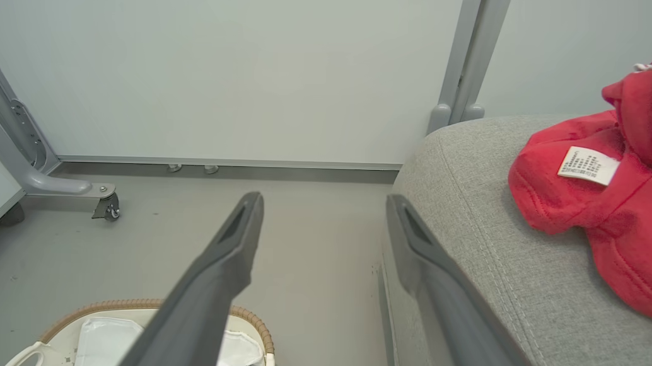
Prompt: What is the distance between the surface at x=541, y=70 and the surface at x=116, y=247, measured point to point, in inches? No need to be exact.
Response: 38 inches

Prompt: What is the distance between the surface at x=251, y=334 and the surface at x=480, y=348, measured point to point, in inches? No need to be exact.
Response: 16 inches

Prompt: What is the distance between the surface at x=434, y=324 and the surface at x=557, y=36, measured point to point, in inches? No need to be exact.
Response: 28 inches

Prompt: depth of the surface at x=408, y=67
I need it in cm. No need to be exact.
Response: 63 centimetres

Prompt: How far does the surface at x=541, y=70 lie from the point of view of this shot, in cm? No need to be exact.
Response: 62 centimetres

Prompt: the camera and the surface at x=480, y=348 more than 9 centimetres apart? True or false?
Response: false

